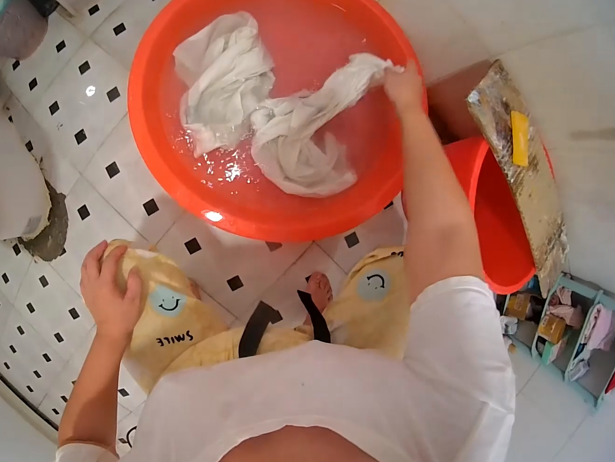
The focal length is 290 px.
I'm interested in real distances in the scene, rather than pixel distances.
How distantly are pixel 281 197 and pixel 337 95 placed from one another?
0.274 m

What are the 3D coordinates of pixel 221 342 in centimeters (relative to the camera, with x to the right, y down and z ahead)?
(-12.4, 16.6, 39.0)

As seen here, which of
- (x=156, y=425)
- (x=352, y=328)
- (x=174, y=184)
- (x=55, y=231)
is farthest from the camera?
(x=55, y=231)

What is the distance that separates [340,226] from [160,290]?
0.452 metres

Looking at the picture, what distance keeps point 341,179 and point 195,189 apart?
0.345 m

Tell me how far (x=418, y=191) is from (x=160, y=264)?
0.390m

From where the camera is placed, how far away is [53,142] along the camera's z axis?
0.552m

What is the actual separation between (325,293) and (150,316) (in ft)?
1.626

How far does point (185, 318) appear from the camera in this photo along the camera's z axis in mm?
415

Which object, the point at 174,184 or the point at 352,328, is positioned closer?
the point at 352,328

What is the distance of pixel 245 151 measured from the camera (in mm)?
622

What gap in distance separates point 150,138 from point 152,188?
18.3 centimetres

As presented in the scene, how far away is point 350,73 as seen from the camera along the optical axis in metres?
0.602

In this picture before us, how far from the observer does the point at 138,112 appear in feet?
1.587

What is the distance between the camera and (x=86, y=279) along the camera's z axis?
12.24 inches

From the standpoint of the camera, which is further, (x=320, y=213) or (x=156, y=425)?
(x=320, y=213)

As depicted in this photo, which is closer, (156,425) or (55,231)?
(156,425)

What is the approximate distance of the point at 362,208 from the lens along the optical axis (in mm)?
716

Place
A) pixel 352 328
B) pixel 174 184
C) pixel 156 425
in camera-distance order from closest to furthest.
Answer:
pixel 156 425
pixel 352 328
pixel 174 184

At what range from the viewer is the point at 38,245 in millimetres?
585

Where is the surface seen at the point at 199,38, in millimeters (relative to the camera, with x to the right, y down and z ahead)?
(-239, -468, 543)

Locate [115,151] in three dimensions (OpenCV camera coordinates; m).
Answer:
(-0.492, -0.212, 0.608)

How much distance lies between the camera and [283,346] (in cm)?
39.8
